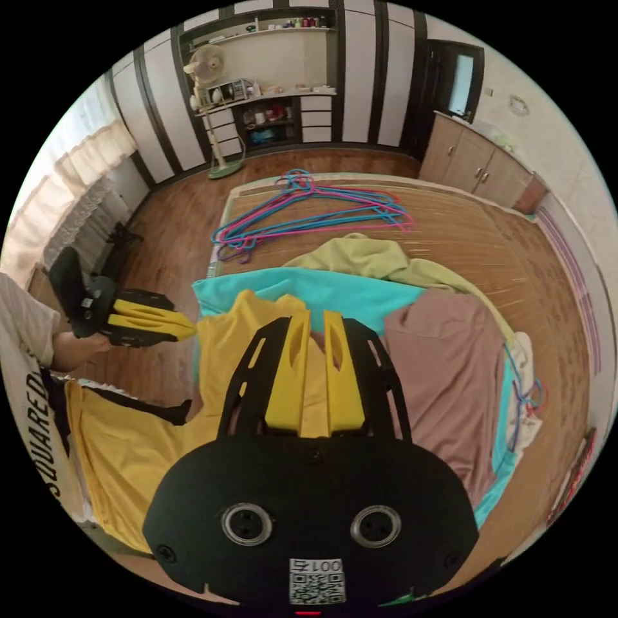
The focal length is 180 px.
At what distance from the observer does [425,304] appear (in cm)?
25.9

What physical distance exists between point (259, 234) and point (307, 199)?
0.579 feet

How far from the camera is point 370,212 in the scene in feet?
1.27

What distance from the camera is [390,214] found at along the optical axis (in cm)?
37.9

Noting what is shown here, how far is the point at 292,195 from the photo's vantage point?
1.366 ft

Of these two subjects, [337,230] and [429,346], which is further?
[337,230]

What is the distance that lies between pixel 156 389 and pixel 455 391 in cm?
126.8

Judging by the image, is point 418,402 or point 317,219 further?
point 317,219

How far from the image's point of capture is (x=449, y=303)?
261mm

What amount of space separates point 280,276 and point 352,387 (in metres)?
0.23

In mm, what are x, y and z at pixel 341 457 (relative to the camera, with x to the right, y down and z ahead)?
(9, 42, 43)

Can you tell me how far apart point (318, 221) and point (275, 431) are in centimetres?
38.9

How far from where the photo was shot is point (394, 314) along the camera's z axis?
0.818 feet

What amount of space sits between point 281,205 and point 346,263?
0.24 metres

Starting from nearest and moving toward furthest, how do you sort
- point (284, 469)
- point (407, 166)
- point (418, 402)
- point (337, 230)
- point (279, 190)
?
point (284, 469)
point (418, 402)
point (337, 230)
point (279, 190)
point (407, 166)

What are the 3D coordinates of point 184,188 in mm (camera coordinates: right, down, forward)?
(-1567, -1535, 1568)

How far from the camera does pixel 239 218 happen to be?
0.36 meters

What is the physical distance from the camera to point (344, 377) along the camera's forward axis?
0.07m

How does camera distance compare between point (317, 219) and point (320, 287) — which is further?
point (317, 219)

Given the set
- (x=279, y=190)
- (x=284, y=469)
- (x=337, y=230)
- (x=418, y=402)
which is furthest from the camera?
(x=279, y=190)

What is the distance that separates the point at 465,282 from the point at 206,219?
66.85 inches

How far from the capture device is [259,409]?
6.1cm

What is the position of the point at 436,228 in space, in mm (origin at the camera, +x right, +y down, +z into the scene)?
(337, -233, 389)
